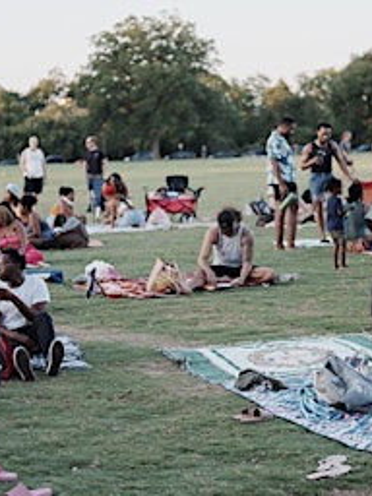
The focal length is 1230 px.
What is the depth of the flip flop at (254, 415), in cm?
716.8
